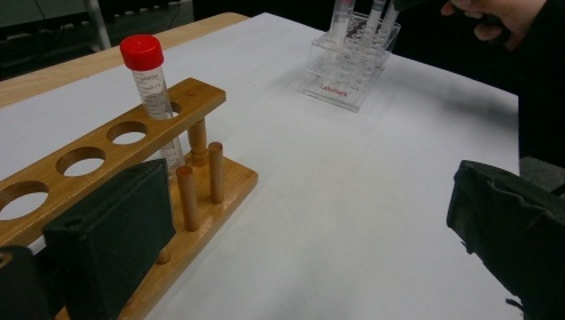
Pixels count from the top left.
What depth does the camera see the wooden rack @ (193, 100) at?

205 mm

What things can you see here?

Wooden rack, red-capped tube, clear rack, clear tubes, white tabletop, a hand, dark gripper fingers

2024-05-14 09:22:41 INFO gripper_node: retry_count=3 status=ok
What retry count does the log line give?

3 retries

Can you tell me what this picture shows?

A gripper's dark fingers frame a white tabletop with a wooden rack holding a red-capped tube, while a clear rack with tubes and someone's hand are at the far side.

Distance of pixel (297, 91) from the lens?

402 mm

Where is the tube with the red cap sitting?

The red-capped tube is sitting in a hole of the wooden rack.

